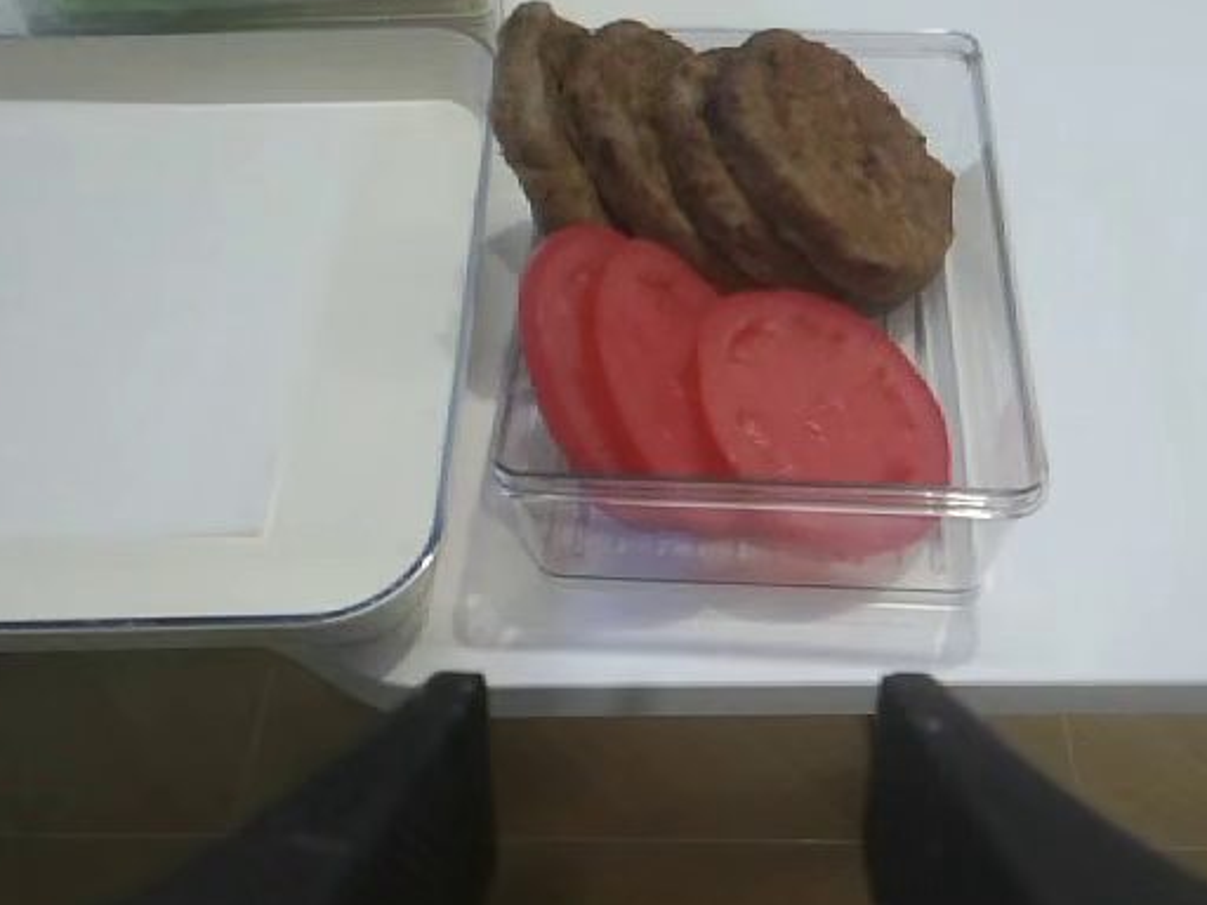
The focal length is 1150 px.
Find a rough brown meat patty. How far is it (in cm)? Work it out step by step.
Pixel: (823, 154)
Opposite edges: (727, 59), (937, 269)
Span in pixels = sqrt((937 - 727)^2 + (269 - 59)^2) = 297 px
Actual span ≈ 8.7 cm
Distance from the camera = focal length * actual span / span in pixels = 1150 * 8.7 / 297 = 33.7 cm
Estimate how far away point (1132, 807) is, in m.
1.097
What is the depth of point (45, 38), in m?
0.419
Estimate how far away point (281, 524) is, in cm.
32.4
